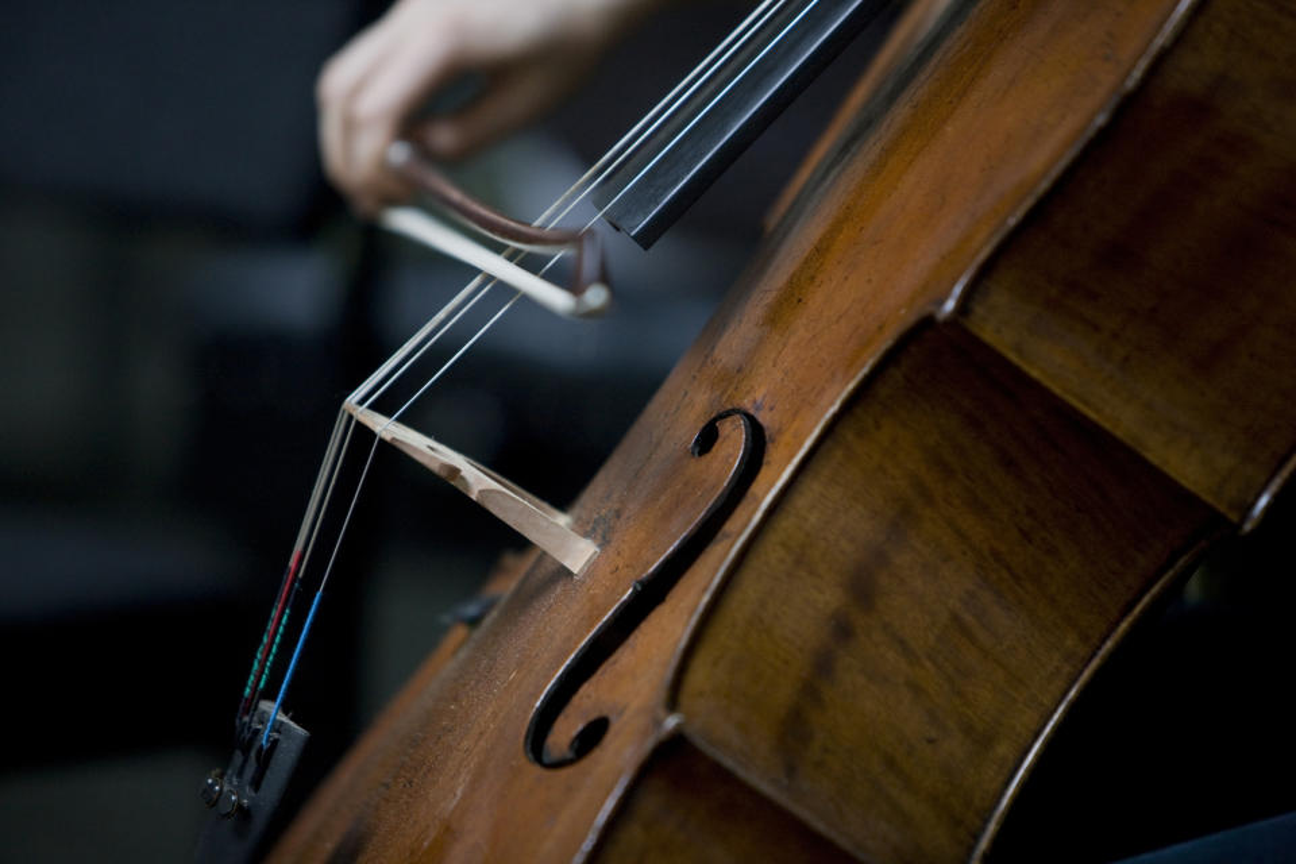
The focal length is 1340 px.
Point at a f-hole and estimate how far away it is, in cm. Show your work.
Pixel: (641, 597)
Edge pixels: (533, 762), (758, 421)
Span in the image = sqrt((758 - 533)^2 + (762 - 421)^2) = 409 px
Real span: about 13.5 cm
Depth = focal length * real span / span in the image = 1340 * 13.5 / 409 = 44.2 cm
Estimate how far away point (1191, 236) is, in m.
0.430
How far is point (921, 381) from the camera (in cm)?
43.7
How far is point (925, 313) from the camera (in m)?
0.423
